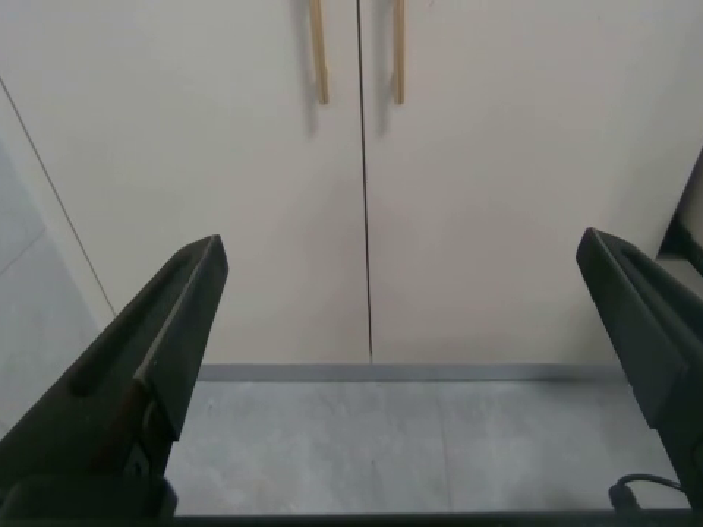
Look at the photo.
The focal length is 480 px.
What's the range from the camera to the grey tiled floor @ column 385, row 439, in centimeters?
79.9 cm
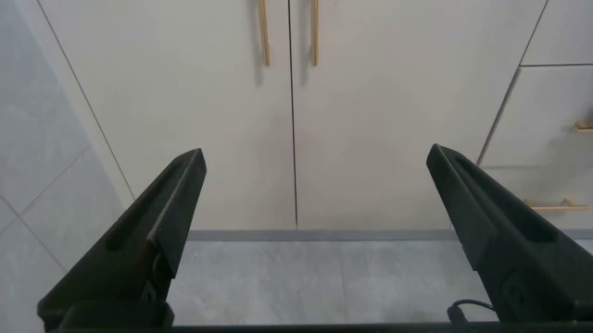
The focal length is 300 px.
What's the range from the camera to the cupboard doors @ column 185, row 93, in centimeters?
56.8 cm
